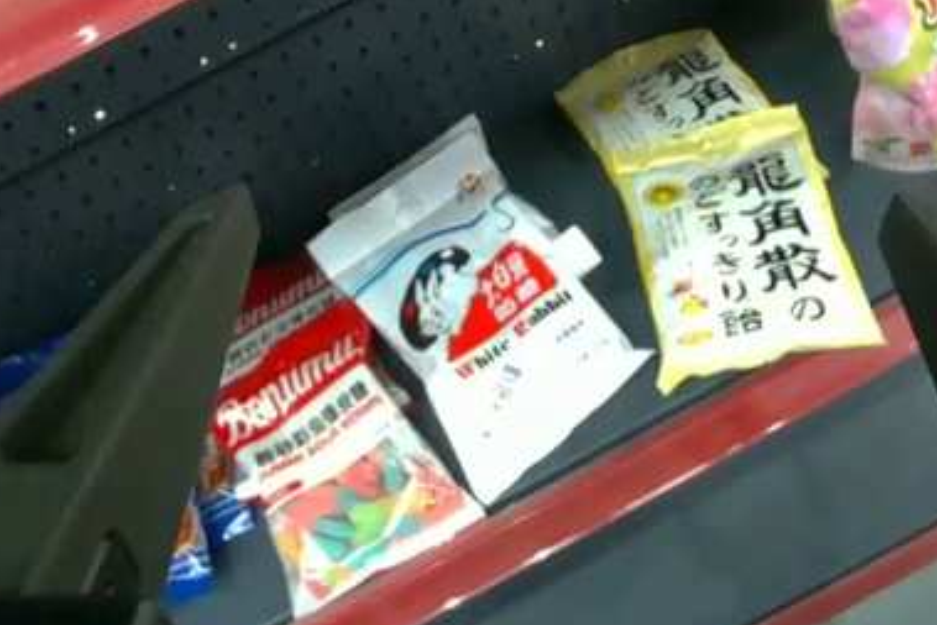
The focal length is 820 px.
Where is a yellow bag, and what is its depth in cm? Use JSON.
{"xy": [747, 268], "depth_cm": 51.1}
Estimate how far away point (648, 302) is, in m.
0.54
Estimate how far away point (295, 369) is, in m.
0.53
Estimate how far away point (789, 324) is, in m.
0.48
